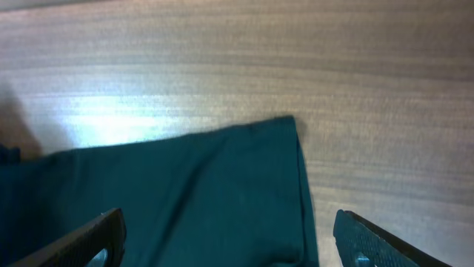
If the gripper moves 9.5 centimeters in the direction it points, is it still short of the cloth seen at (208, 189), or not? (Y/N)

Y.

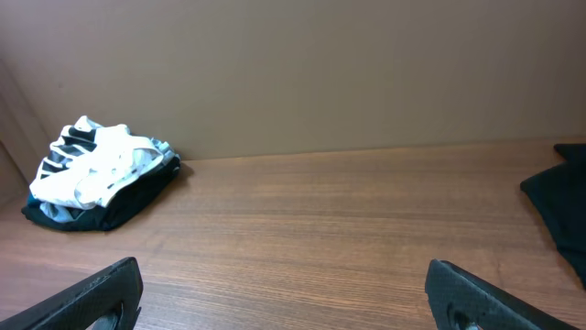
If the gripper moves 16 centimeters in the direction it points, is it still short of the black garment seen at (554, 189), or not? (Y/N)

Y.

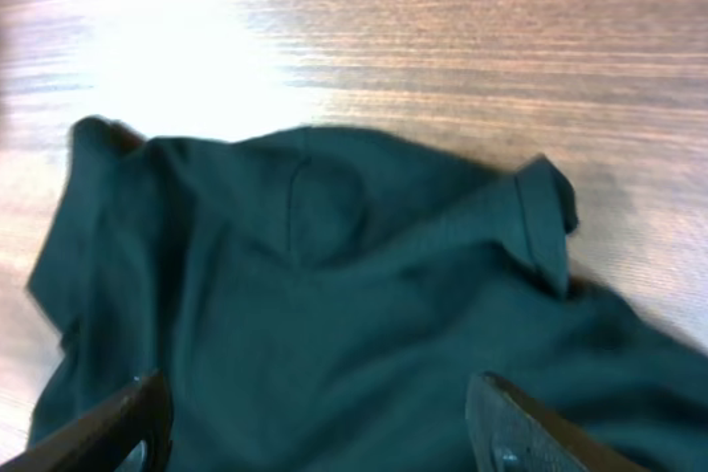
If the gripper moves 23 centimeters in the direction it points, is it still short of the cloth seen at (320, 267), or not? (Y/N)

N.

